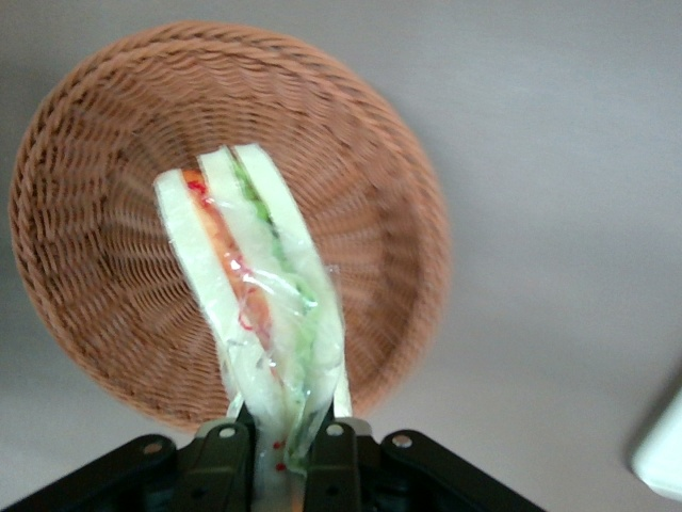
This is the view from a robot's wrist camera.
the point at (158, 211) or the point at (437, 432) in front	the point at (158, 211)
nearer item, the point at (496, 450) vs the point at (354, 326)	the point at (354, 326)
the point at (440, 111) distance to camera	28.5 centimetres
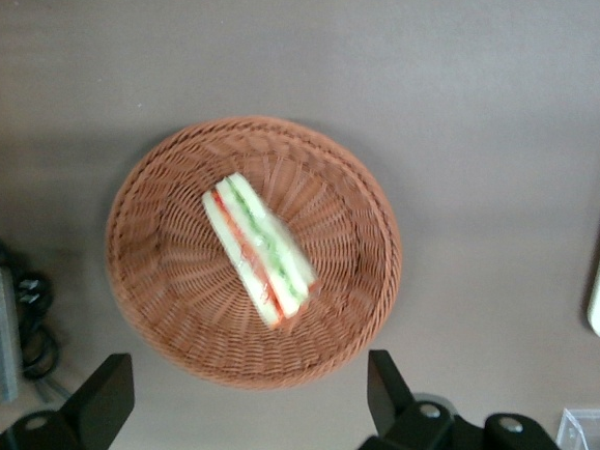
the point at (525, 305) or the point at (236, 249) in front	the point at (236, 249)
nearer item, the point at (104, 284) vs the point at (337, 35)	the point at (337, 35)
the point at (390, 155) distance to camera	41.4 centimetres
